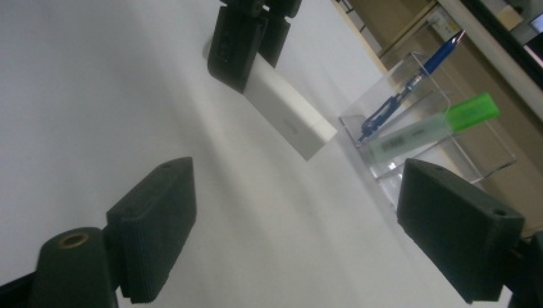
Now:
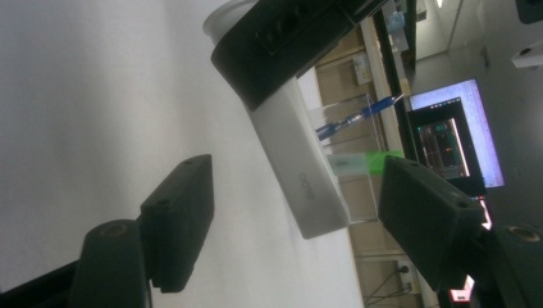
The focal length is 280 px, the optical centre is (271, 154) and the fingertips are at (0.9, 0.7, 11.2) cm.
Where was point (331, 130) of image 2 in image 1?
[393, 103]
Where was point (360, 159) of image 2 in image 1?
[437, 121]
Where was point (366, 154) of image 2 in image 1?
[443, 113]
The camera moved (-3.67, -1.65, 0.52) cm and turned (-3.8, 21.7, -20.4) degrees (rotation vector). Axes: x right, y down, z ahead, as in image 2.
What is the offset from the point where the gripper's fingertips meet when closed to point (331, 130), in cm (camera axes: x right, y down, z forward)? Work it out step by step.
In image 1: (393, 103)
Lens distortion: small
Without the rotation = (393, 103) rotated by (3.8, -21.7, 20.4) degrees = (295, 114)
Disparity in x = 295 − 331 = -36 px
Pixels from centre = 295 − 271 = 24 px
Depth = (focal length × move right − pixels from centre × move ahead) ÷ disparity = (280 × (-3.67) − 24 × 0.52) ÷ (-36) = (-1027.6 − 12.48) ÷ (-36) = -1040.08 ÷ (-36) = 28.9 cm
Right of the camera = (x − centre x) × depth ÷ focal length = (331 − 271) × 28.9 ÷ 280 = 6.2 cm
Down from the camera = (y − centre y) × depth ÷ focal length = (130 − 154) × 28.9 ÷ 280 = -2.5 cm
From the fingertips = (right, down, depth) − fingertips = (6.2, -2.5, 28.9) − (0.9, 0.7, 11.2) = (5.3, -3.2, 17.7) cm
Would closing now pinch that exact spot? no
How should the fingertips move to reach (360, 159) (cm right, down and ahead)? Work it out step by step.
In image 1: (437, 121)
Lens distortion: small
Without the rotation = (437, 121) rotated by (3.8, -21.7, 20.4) degrees = (321, 143)
Disparity in x = 321 − 360 = -39 px
Pixels from centre = 321 − 271 = 50 px
Depth = (focal length × move right − pixels from centre × move ahead) ÷ disparity = (280 × (-3.67) − 50 × 0.52) ÷ (-39) = (-1027.6 − 26) ÷ (-39) = -1053.6 ÷ (-39) = 27.0 cm
Right of the camera = (x − centre x) × depth ÷ focal length = (360 − 271) × 27.0 ÷ 280 = 8.6 cm
Down from the camera = (y − centre y) × depth ÷ focal length = (159 − 154) × 27.0 ÷ 280 = 0.5 cm
From the fingertips = (right, down, depth) − fingertips = (8.6, 0.5, 27.0) − (0.9, 0.7, 11.2) = (7.7, -0.2, 15.8) cm
Would closing now pinch that exact spot? no
